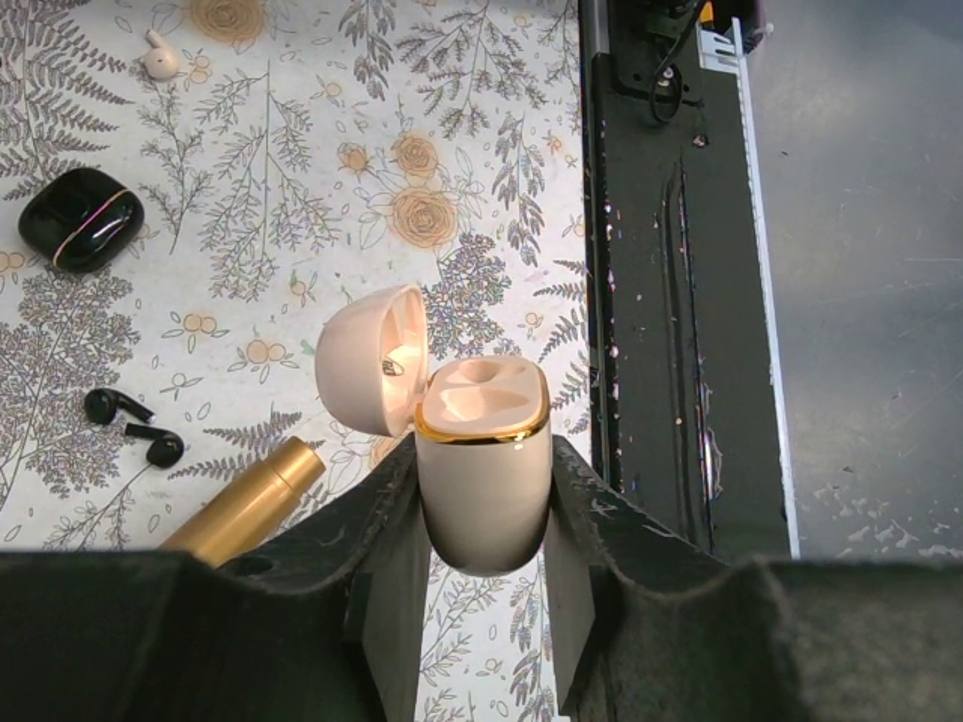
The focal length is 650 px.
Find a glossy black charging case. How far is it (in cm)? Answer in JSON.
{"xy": [83, 217], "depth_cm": 31.8}
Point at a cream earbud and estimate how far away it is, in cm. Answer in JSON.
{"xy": [158, 59], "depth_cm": 36.2}
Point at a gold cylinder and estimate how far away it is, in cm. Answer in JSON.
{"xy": [224, 530], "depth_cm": 30.2}
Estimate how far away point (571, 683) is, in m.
0.088
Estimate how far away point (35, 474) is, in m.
0.307
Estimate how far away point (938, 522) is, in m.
0.460
